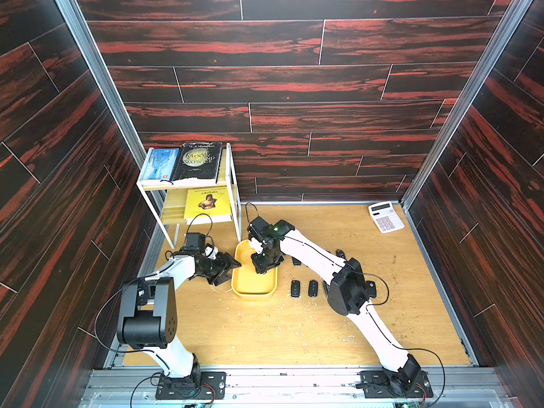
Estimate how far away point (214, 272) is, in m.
0.827
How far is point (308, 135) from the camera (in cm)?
97.0
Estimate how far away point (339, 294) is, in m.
0.591
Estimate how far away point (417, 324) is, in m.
0.871
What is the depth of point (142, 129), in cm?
95.3
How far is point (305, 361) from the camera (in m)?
0.799
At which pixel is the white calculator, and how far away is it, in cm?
(385, 214), 116.0 cm
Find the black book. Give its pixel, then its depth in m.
(194, 160), 0.880 m
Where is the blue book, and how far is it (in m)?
(161, 165), 0.870 m
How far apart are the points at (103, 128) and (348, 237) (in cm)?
100.5
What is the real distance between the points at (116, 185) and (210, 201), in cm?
32.7
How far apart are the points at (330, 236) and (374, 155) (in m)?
0.385
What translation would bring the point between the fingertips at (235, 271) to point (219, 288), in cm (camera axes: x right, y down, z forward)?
-6.3, 7.1, 1.9
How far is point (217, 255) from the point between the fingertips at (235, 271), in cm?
10.6
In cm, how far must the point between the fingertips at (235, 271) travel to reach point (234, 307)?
12.9
